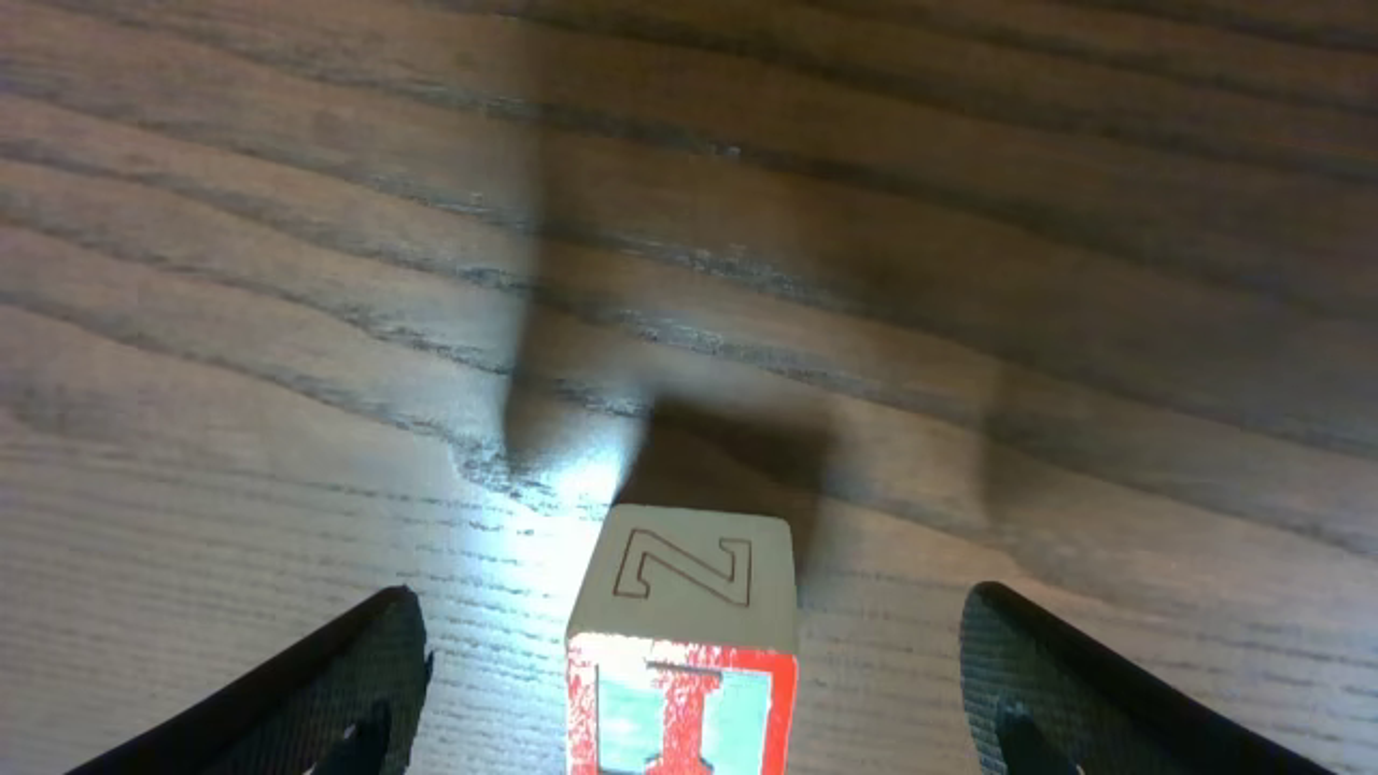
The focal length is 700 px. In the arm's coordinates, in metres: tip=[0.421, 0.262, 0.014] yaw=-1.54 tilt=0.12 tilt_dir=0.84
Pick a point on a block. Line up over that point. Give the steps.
Block: at (681, 638)
Going straight down, the gripper lands at: (681, 641)
Error right in the picture ~ 0.001 m
Error up in the picture ~ 0.005 m
Picture right, in the arm's axes = (cos(yaw), sin(yaw)) = (cos(-1.54), sin(-1.54)) = (0.031, -1.000)
Picture up, in the arm's axes = (-sin(yaw), cos(yaw)) = (1.000, 0.031)
Move = error right * picture right + error up * picture up = 0.001 * (0.031, -1.000) + 0.005 * (1.000, 0.031) = (0.005, -0.001) m
Target = tip + move = (0.421, 0.262) + (0.005, -0.001) = (0.426, 0.261) m
Length of the move = sqrt(0.005**2 + (-0.001)**2) = 0.005 m
Lined up before the move (within 0.02 m)? 0.005 < 0.02, so yes
